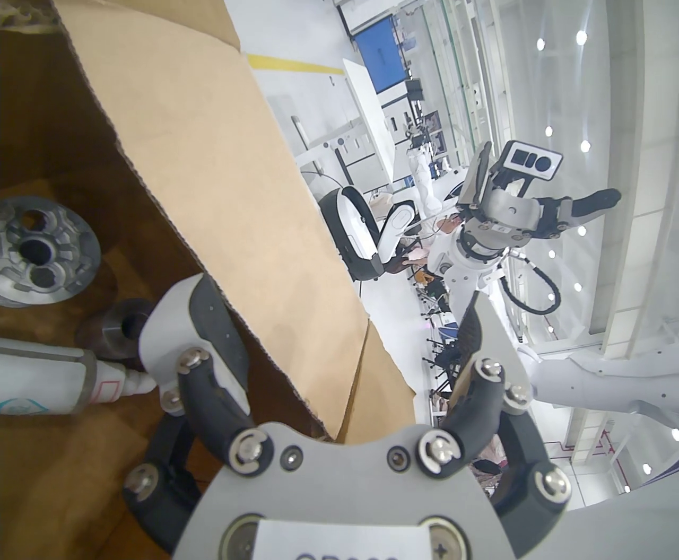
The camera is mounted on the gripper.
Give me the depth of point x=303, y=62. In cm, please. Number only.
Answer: 251.4
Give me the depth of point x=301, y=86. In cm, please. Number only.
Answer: 229.7
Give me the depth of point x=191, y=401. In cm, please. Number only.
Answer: 6.5
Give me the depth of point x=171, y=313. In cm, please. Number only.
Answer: 8.1
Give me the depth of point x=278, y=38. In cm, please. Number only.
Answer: 212.5
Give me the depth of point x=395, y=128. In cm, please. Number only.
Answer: 247.2
